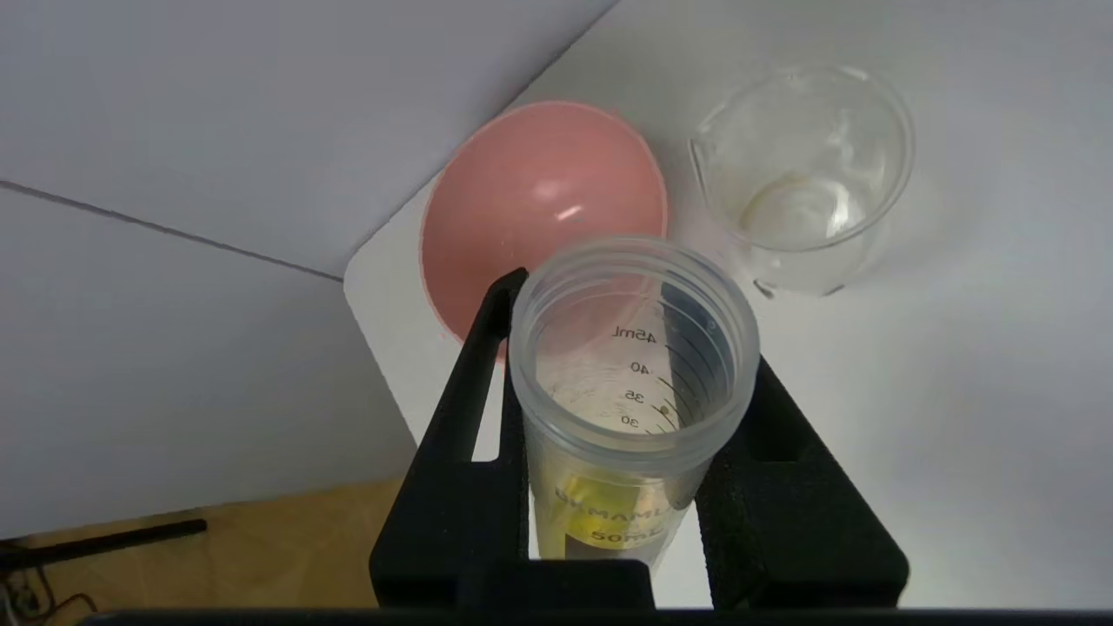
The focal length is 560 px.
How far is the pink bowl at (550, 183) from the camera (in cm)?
32.4
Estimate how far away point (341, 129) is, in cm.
35.1
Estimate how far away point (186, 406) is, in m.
0.484
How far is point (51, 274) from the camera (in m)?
0.315
